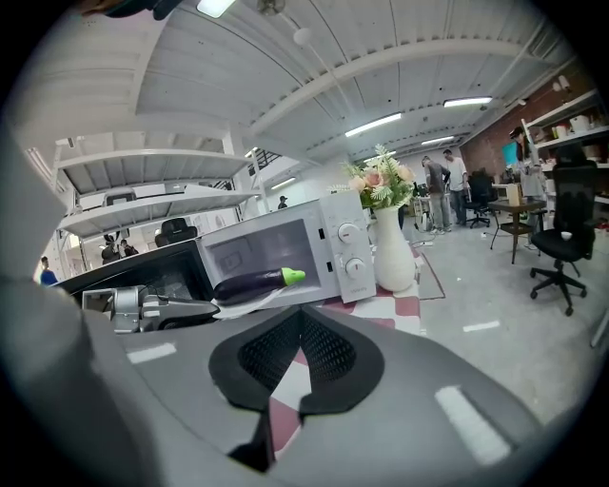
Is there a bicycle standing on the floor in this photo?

No, there is no bicycle to be seen on the floor.

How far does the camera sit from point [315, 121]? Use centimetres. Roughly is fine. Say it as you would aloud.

Two hundred fifty-two centimetres.

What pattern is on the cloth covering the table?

Red and white checks

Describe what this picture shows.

A gripper with dark jaws faces a white microwave with an eggplant in front of it and a vase of flowers beside it, in a large workshop-like room with shelves, chairs and people in the background.

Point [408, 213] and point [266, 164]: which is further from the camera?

Point [266, 164].

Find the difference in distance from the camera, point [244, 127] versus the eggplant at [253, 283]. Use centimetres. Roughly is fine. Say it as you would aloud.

One hundred eighty-eight centimetres.

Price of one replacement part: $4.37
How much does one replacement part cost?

One replacement part costs $4.37.

